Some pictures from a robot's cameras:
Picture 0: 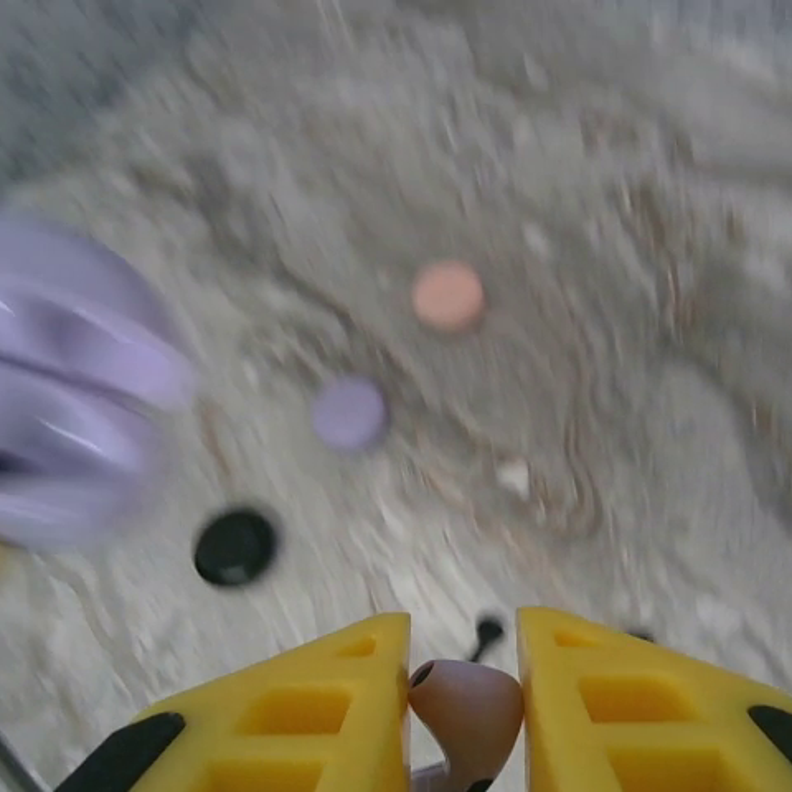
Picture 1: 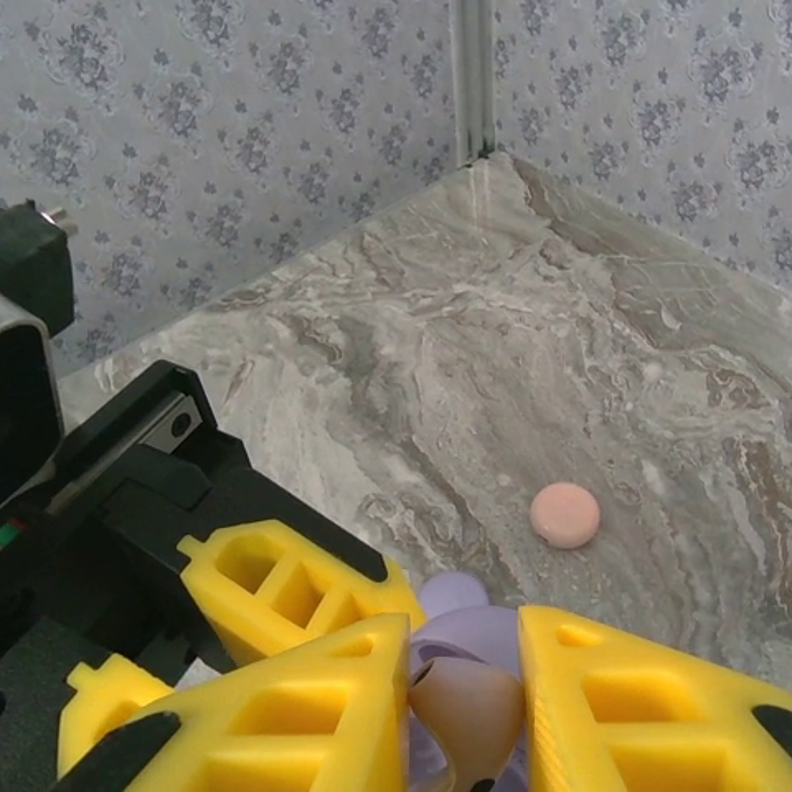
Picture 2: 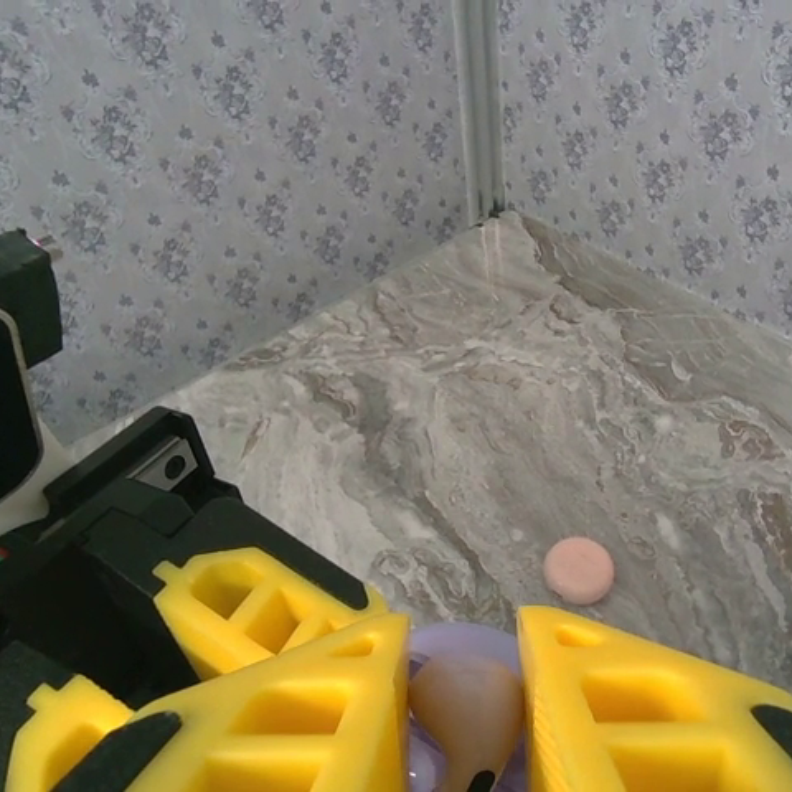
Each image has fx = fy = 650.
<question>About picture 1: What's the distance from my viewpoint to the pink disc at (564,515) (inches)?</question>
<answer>approximately 18.0 in</answer>
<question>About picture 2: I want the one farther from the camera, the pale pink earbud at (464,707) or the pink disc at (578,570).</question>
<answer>the pink disc</answer>
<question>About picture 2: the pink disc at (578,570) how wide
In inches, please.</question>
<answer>approximately 2.0 in</answer>
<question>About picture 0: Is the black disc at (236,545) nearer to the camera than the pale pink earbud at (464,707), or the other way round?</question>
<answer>the pale pink earbud</answer>
